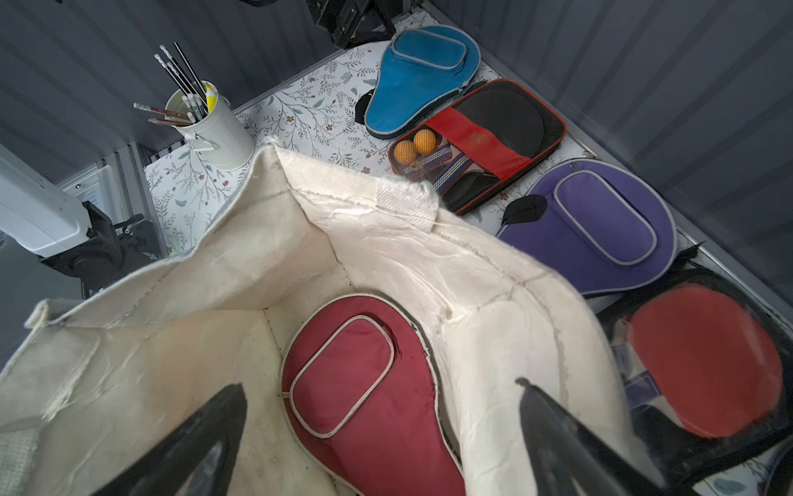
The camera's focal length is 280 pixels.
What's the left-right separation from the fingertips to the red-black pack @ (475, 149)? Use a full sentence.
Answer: With respect to the gripper tips, the lateral displacement of the red-black pack @ (475, 149) is 145 millimetres right.
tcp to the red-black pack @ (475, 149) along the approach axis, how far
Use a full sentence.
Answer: The approach-axis offset between the TCP and the red-black pack @ (475, 149) is 417 millimetres.
